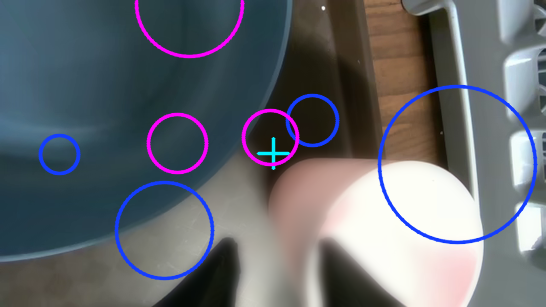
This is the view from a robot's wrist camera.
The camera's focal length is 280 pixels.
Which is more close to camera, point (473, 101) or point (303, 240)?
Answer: point (303, 240)
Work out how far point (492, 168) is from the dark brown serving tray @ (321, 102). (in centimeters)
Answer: about 10.5 centimeters
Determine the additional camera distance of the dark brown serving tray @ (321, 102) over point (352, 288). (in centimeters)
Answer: about 11.1 centimeters
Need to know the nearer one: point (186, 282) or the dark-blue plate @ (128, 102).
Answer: point (186, 282)
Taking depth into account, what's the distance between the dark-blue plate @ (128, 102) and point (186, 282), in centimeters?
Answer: about 10.9 centimeters
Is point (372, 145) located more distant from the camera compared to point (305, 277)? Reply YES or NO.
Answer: YES
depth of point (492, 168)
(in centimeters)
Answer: about 15.7 centimeters
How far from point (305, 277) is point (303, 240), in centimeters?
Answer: about 1.1 centimeters
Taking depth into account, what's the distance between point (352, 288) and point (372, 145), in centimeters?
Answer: about 13.8 centimeters
